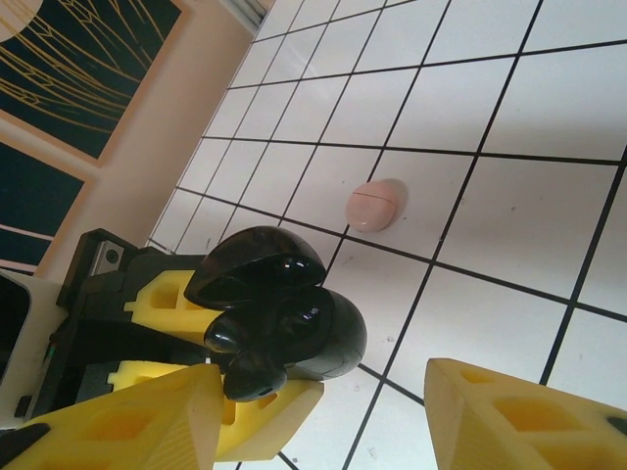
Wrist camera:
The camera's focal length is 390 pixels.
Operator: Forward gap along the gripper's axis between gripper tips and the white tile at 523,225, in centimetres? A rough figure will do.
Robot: Around 19 centimetres.
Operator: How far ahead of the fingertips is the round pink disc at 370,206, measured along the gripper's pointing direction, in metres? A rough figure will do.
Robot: Around 0.26 metres.
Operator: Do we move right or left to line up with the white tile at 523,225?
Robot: Right.
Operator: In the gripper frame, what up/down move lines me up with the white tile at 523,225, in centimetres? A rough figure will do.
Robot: Down 4 centimetres.
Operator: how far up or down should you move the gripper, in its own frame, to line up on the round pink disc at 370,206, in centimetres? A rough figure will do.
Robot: Down 6 centimetres.
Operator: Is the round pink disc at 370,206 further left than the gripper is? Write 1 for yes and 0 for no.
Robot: 0
